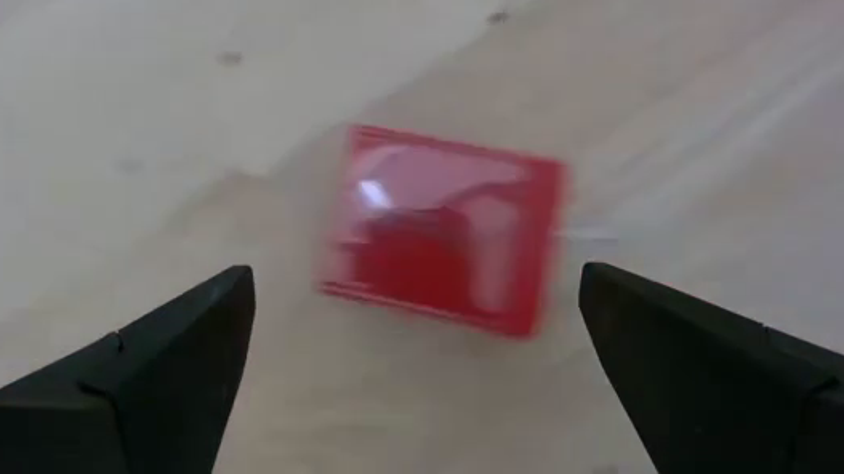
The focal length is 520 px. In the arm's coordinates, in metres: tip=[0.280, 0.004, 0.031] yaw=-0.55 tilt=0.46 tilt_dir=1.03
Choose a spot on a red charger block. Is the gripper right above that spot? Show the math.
Red charger block: pixel (446, 218)
Going straight down, the gripper lands at: (401, 271)
Gap right in the picture: about 0.014 m
Gap up in the picture: about 0.016 m
Picture right, in the arm's axes = (cos(yaw), sin(yaw)) = (cos(-0.55), sin(-0.55)) = (0.853, -0.523)
Picture up, in the arm's axes = (-sin(yaw), cos(yaw)) = (0.523, 0.853)
Move = gap right * picture right + gap up * picture up = 0.014 * (0.853, -0.523) + 0.016 * (0.523, 0.853) = (0.020, 0.006) m
New position = tip + move = (0.280, 0.004) + (0.020, 0.006) = (0.300, 0.010) m
Distance to move = sqrt(0.020^2 + 0.006^2) = 0.021 m
Lined up (within 0.02 m)? 0.021 >= 0.02, so no
